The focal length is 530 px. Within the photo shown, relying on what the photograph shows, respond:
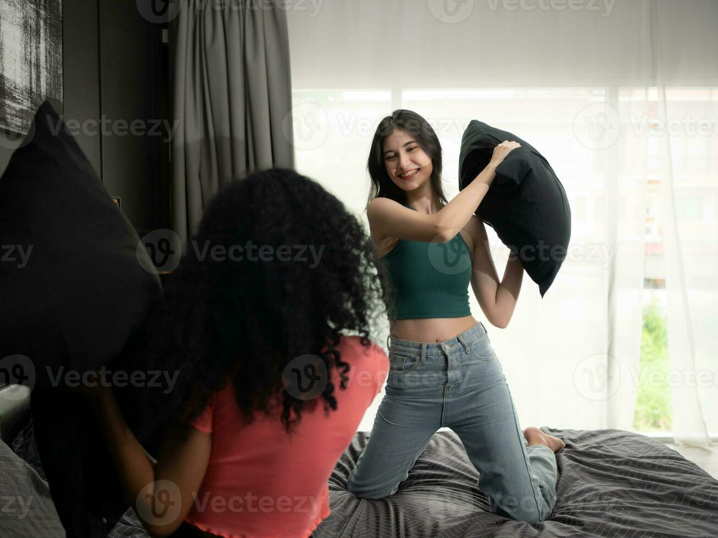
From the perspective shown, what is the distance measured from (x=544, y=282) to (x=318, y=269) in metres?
1.09

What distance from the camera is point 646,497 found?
148cm

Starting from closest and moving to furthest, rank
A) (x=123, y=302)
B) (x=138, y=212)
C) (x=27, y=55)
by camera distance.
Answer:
(x=123, y=302) < (x=27, y=55) < (x=138, y=212)

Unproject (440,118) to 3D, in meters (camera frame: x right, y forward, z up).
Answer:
(0.46, 3.04, 0.85)

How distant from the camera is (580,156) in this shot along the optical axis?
310 centimetres

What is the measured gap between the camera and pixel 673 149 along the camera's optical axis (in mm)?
3104

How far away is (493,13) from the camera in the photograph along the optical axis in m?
3.02

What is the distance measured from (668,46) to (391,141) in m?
2.30

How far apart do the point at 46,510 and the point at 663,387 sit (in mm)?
3199

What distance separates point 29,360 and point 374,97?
2.67 meters

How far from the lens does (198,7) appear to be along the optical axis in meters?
2.80

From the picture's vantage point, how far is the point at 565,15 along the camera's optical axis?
3027mm

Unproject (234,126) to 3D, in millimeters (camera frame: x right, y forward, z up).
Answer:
(-656, 2792, 752)

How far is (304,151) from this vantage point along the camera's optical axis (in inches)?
119

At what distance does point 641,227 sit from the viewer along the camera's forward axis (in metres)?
3.09

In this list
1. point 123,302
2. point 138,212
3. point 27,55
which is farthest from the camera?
point 138,212

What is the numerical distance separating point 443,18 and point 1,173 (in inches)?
95.4

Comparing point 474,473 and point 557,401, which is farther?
point 557,401

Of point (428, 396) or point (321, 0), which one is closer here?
point (428, 396)

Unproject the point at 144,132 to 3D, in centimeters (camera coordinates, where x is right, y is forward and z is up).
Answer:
(-112, 275, 71)

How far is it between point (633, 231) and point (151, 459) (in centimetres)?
302

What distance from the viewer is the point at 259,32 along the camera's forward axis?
2.79 metres

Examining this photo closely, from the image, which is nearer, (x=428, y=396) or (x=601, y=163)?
(x=428, y=396)
